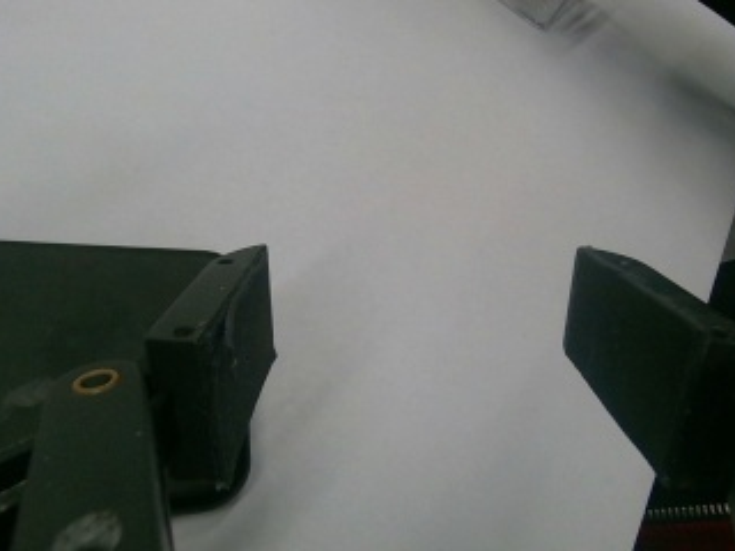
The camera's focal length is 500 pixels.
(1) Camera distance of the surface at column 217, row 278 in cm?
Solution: 9.0 cm
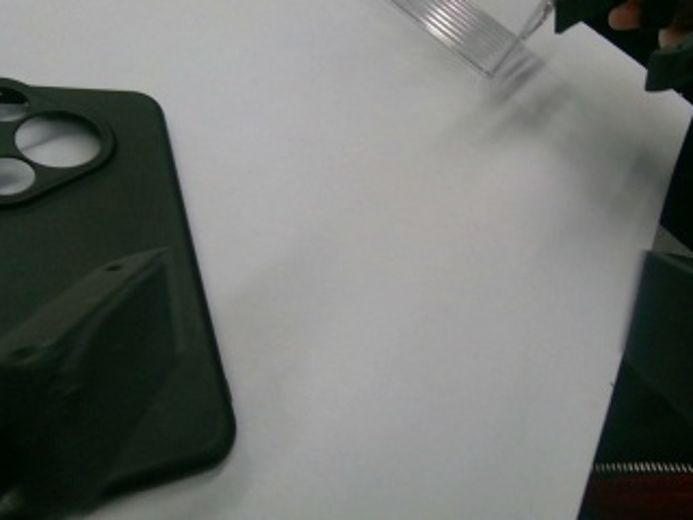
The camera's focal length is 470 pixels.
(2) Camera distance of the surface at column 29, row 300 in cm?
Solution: 15.0 cm
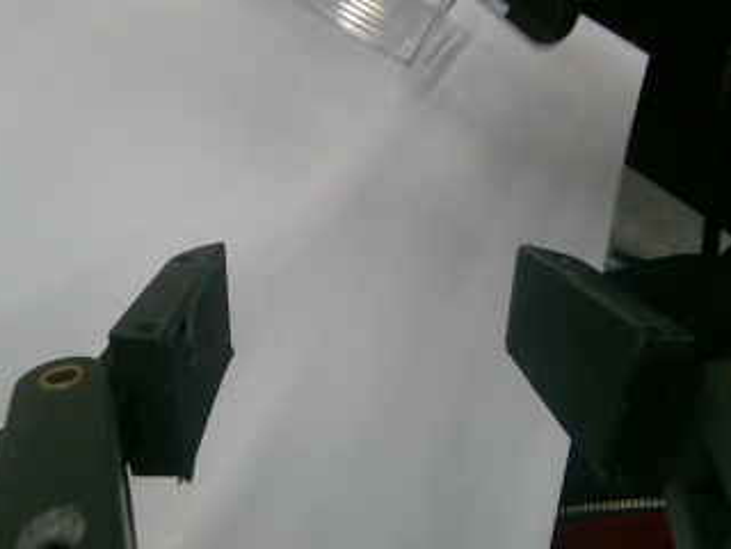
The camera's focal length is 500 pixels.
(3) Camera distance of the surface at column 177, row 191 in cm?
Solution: 22.1 cm
